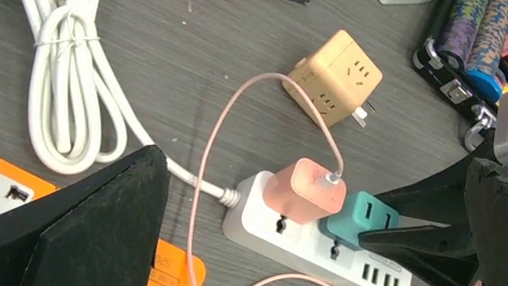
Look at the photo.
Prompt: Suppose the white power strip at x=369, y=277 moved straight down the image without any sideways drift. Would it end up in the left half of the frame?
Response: No.

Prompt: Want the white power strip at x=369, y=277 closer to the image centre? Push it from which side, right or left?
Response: Right.

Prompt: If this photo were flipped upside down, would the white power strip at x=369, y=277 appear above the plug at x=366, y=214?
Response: Yes.

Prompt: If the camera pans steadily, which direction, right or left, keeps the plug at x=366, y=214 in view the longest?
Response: Right.

